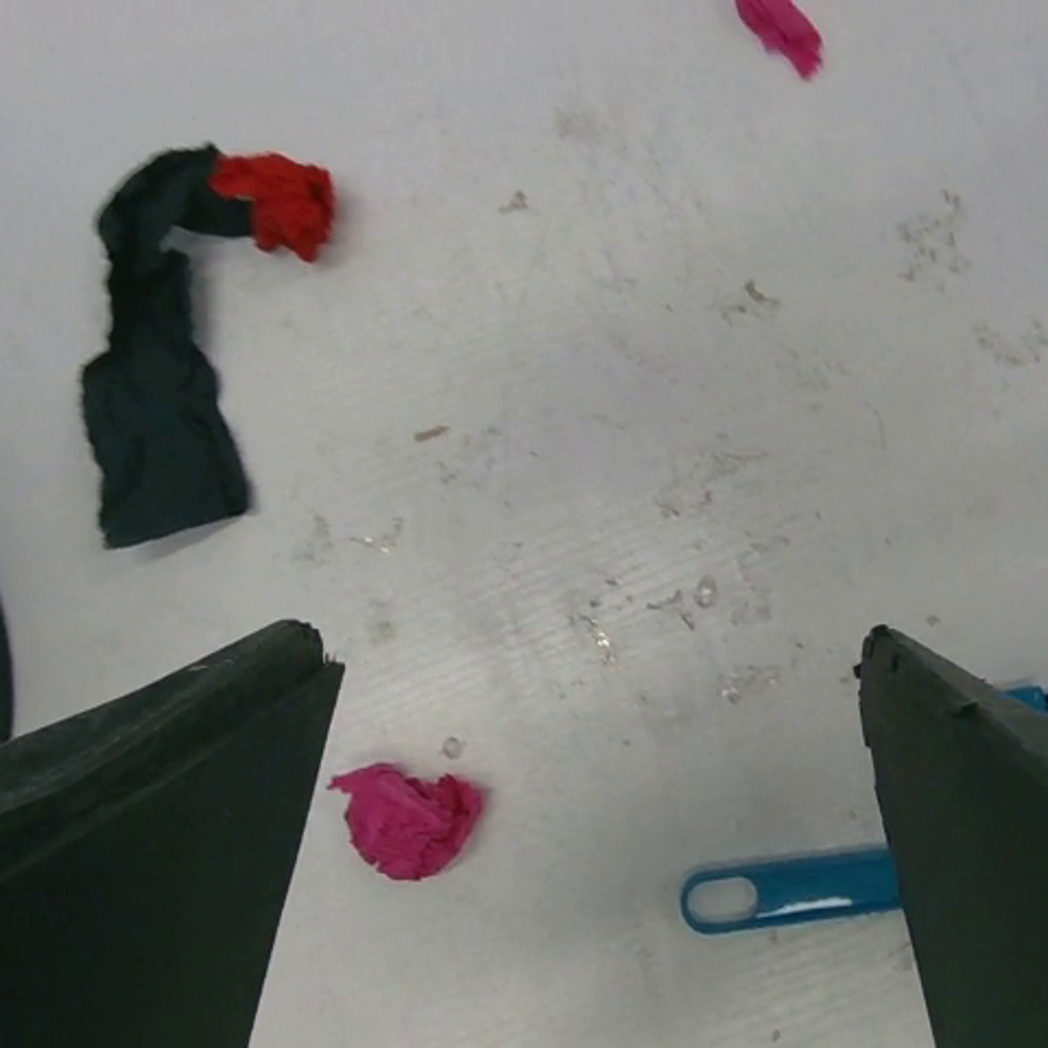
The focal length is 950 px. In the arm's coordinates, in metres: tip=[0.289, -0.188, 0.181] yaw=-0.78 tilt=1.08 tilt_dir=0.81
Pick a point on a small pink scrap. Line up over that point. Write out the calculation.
Small pink scrap: at (411, 817)
Going straight down, the gripper lands at: (632, 685)
Offset right in the image ~ -0.067 m
Offset up in the image ~ -0.041 m
Image right, in the arm's axes = (cos(yaw), sin(yaw)) = (cos(-0.78), sin(-0.78)) = (0.711, -0.703)
Image up, in the arm's axes = (-sin(yaw), cos(yaw)) = (0.703, 0.711)
Move = offset right * image right + offset up * image up = -0.067 * (0.711, -0.703) + (-0.041) * (0.703, 0.711) = (-0.076, 0.018) m
Goal = tip + move = (0.289, -0.188) + (-0.076, 0.018) = (0.213, -0.170) m
Length of the move = sqrt((-0.076)**2 + 0.018**2) = 0.078 m
Lined up before the move (within 0.02 m)? 0.078 >= 0.02, so no
